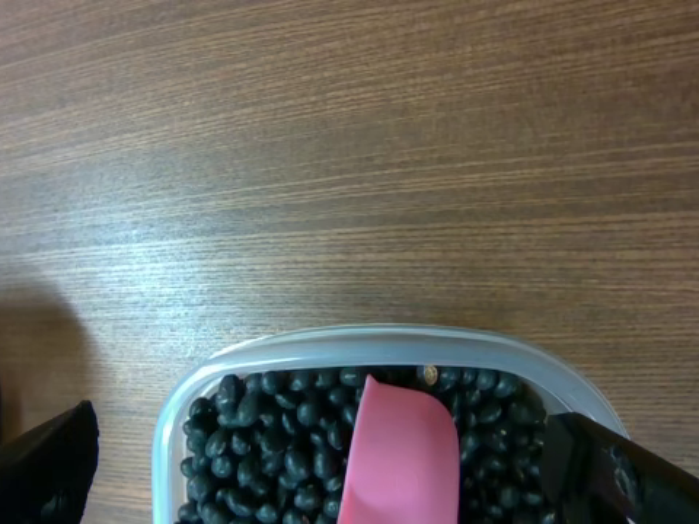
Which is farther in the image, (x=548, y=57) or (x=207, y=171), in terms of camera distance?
(x=207, y=171)

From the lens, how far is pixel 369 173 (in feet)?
0.776

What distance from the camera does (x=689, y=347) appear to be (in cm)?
19.4

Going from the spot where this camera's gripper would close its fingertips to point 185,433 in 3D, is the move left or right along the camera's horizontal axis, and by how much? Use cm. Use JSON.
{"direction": "left", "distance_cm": 5.7}

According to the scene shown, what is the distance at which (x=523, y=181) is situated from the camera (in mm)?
216

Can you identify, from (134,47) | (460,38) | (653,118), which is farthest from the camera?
(134,47)

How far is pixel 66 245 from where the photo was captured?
0.946ft

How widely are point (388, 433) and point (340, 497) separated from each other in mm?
35

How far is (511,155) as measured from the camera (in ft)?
0.716

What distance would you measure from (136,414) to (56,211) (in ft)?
0.457

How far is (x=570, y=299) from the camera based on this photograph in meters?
0.207

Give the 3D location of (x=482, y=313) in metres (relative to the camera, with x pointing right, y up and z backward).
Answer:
(0.060, -0.023, -0.217)

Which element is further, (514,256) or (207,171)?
(207,171)

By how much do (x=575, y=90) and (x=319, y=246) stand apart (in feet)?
0.450

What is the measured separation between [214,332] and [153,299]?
0.045 metres

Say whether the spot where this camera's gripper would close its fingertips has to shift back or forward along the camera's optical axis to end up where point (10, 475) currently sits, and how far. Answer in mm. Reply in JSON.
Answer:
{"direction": "back", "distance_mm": 28}

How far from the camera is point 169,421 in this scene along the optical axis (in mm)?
174

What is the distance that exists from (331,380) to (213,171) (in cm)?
14.8

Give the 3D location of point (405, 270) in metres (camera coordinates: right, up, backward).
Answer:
(0.027, -0.004, -0.228)

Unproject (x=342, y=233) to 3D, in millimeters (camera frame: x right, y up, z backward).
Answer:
(-3, 14, -238)

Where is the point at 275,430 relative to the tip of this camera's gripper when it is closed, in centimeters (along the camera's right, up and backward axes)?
(-2.2, -2.6, -7.3)

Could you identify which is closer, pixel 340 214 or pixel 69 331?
pixel 340 214

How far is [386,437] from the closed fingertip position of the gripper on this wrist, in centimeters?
5.8

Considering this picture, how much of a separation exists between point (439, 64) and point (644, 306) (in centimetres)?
14.2

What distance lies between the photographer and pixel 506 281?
0.215 meters

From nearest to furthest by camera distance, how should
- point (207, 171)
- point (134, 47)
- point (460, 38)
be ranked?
1. point (460, 38)
2. point (207, 171)
3. point (134, 47)

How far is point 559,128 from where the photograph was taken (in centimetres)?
21.3
